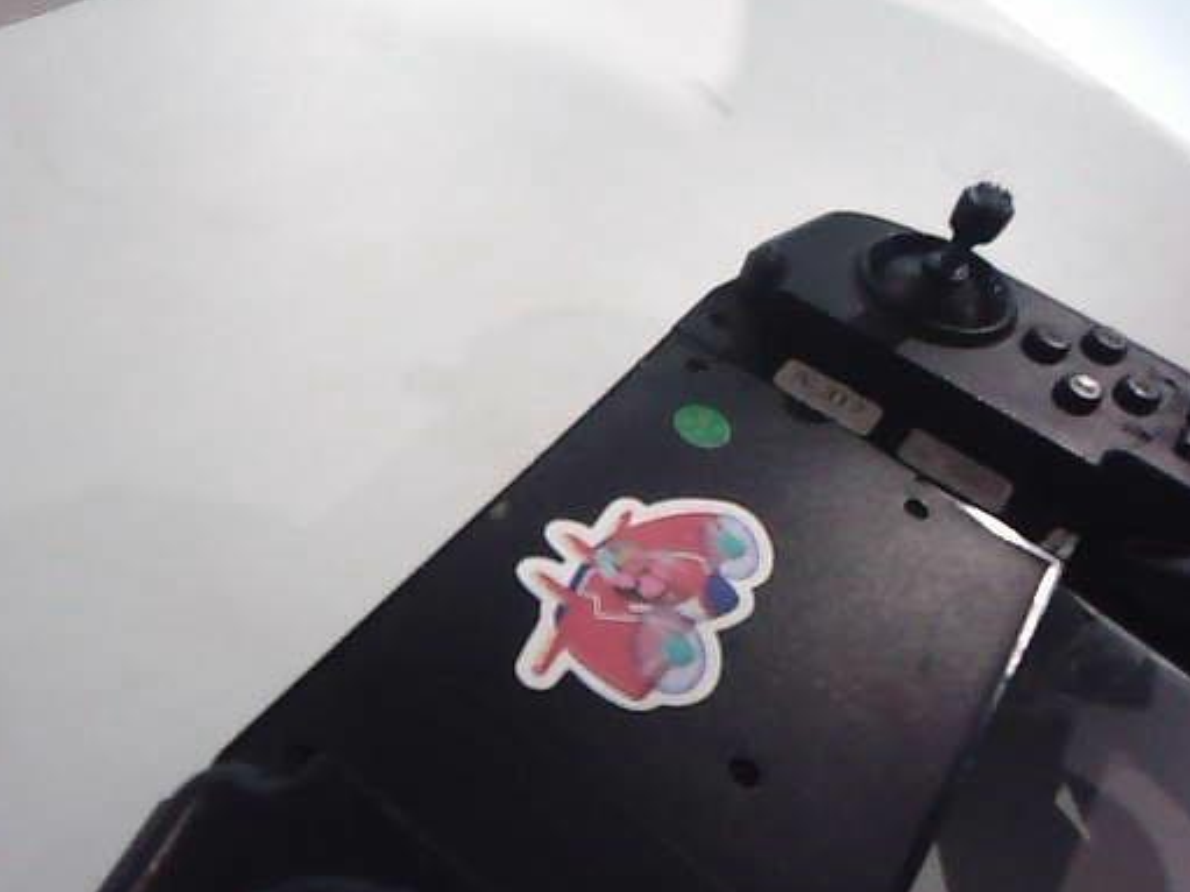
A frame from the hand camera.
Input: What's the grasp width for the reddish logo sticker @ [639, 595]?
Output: It measures about 0.035 m.
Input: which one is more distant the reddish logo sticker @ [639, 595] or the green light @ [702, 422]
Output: It would be the green light.
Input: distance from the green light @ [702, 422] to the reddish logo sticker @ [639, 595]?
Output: About 0.042 m.
